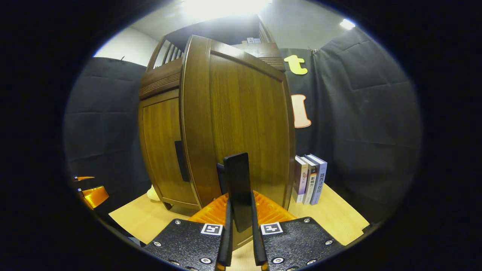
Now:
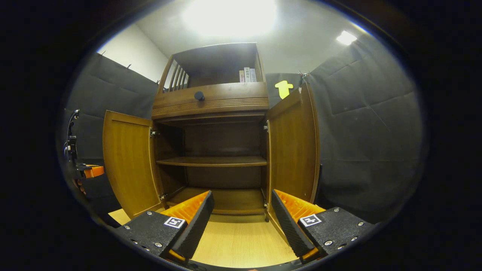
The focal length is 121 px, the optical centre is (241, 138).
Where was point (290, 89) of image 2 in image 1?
[302, 63]
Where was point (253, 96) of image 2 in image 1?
[262, 56]
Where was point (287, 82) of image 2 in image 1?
[297, 56]
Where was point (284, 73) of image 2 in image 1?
[293, 48]
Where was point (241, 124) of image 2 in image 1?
hidden
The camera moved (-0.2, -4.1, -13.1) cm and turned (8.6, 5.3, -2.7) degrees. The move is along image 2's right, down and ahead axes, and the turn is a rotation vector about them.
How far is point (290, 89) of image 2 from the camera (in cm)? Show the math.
In image 1: (302, 63)
Lens distortion: too large to triangulate
Depth ≈ 117.1 cm
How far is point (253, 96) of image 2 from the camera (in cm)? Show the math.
In image 1: (262, 56)
Lens distortion: too large to triangulate
Depth ≈ 46.0 cm
